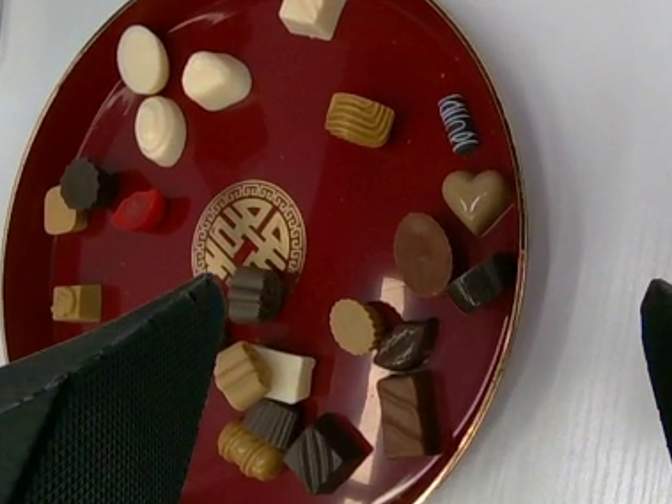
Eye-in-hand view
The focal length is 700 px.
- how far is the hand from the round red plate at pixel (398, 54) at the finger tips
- approx. 0.202 m
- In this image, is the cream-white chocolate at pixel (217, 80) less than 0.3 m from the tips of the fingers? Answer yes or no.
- yes
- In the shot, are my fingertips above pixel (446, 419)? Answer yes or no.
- yes
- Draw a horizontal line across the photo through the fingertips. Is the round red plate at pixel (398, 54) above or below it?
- above
